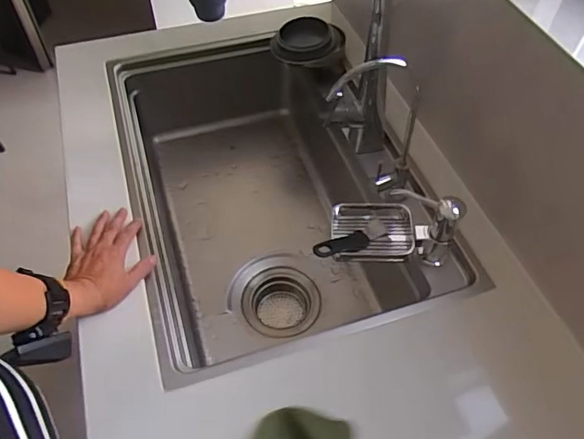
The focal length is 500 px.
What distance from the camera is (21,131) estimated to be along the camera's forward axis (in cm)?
212.3

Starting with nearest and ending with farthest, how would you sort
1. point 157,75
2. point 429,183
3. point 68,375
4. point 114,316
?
point 68,375 → point 114,316 → point 429,183 → point 157,75

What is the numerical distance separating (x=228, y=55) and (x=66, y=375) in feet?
2.332

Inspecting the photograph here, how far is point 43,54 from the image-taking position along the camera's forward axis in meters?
2.199

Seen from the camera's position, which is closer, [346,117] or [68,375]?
[68,375]

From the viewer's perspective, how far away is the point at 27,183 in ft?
6.119

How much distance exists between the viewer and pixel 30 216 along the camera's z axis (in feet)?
5.913

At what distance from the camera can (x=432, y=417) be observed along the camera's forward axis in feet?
2.139

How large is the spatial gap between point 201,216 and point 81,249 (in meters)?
0.339

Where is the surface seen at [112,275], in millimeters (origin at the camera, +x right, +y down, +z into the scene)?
(-238, 74, 664)

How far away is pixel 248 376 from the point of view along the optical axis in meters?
0.618

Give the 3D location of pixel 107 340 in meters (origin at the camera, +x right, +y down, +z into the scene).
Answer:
(-0.233, 0.152, 0.632)

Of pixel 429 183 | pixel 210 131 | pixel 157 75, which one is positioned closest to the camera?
pixel 429 183

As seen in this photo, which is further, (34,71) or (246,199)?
(34,71)

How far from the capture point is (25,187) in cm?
185.2

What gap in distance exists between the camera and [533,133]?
75.2cm

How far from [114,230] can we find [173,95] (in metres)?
0.437

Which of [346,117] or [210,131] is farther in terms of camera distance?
[210,131]

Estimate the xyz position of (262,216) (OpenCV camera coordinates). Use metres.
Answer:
(-0.060, -0.006, 1.029)

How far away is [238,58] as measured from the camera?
104.9cm

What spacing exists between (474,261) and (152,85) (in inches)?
27.63

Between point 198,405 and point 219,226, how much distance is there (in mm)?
461

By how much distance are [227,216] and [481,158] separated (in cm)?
49.4
